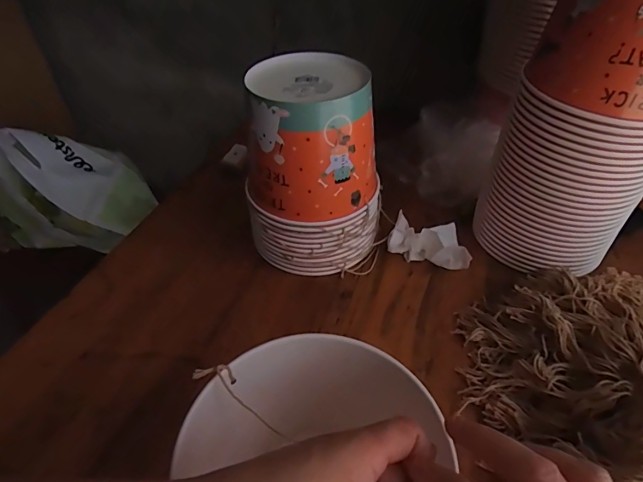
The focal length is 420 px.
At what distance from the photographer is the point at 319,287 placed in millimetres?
505

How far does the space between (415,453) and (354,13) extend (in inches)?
28.41

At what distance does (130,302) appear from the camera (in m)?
0.503

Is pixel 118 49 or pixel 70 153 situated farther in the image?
pixel 118 49

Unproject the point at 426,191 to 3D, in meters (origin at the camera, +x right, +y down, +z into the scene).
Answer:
(0.153, -0.071, 0.615)

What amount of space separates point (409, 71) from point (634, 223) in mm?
445

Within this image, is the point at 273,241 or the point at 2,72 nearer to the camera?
the point at 273,241

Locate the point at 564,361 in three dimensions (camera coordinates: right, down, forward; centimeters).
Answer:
(22.8, 11.3, 39.8)

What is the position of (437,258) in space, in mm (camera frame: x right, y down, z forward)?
(141, 22, 513)

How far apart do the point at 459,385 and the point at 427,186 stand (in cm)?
29.5

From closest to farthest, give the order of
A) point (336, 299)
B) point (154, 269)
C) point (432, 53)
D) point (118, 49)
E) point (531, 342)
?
point (531, 342), point (336, 299), point (154, 269), point (432, 53), point (118, 49)

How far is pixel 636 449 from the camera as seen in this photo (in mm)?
294

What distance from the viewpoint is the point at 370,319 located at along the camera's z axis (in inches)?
18.86

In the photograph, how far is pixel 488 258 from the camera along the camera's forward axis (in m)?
0.533

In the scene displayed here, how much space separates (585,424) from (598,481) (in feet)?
0.648

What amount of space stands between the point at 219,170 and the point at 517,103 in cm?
41.9

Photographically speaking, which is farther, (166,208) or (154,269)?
(166,208)

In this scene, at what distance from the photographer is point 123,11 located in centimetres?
86.4

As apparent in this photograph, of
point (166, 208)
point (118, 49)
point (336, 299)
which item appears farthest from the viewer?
point (118, 49)

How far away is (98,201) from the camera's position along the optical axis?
78.3cm

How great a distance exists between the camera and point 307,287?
1.659ft

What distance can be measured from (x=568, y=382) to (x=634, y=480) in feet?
0.370

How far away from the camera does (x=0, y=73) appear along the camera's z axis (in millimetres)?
979
